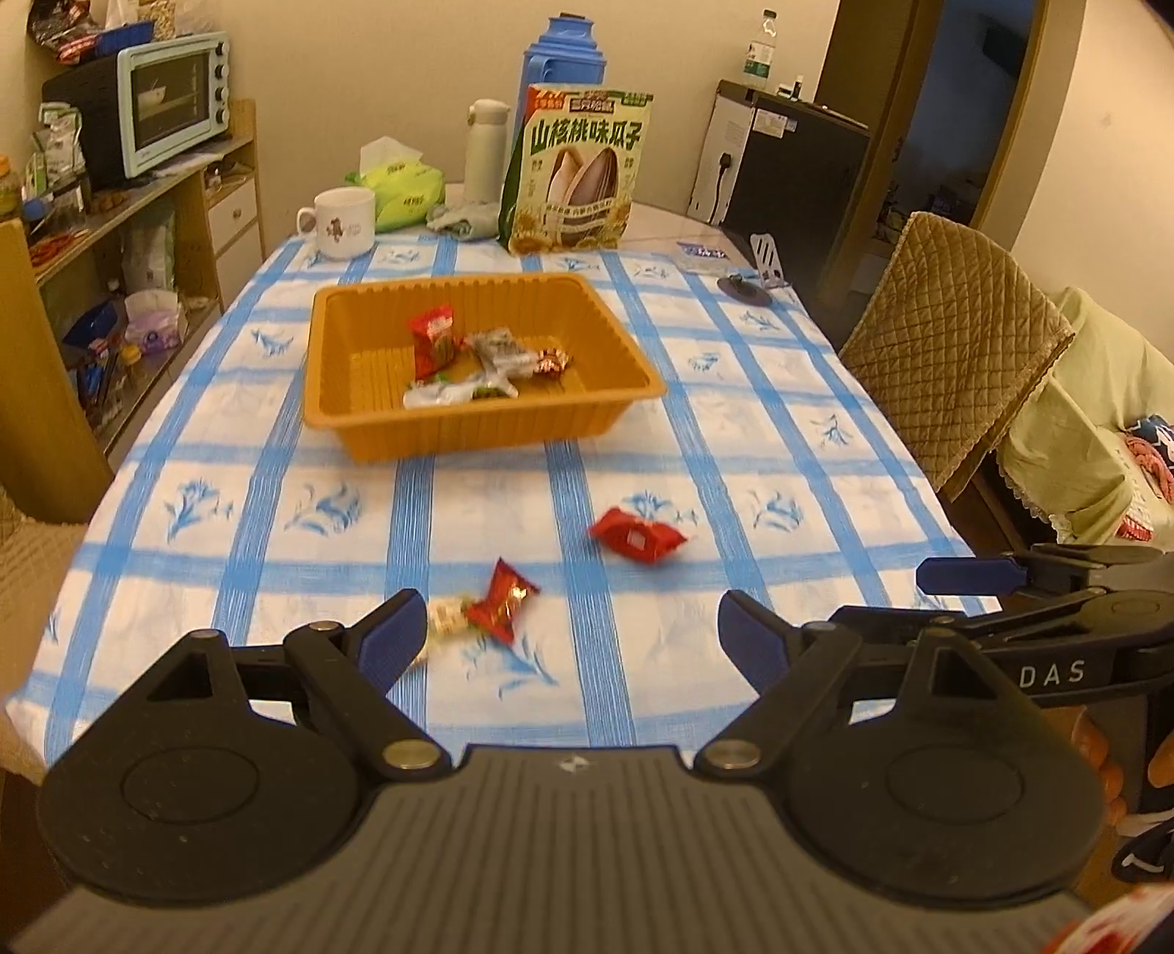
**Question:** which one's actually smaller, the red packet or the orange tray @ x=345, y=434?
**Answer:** the red packet

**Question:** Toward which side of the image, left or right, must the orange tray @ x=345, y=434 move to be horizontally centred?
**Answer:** right

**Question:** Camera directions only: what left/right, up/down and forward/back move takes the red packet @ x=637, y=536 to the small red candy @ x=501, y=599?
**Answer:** left by 8.7 centimetres, down by 3.2 centimetres, back by 4.7 centimetres

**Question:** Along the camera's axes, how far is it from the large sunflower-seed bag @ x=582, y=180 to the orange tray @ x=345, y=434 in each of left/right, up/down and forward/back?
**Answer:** left by 17.7 centimetres, down by 36.7 centimetres, back by 30.9 centimetres

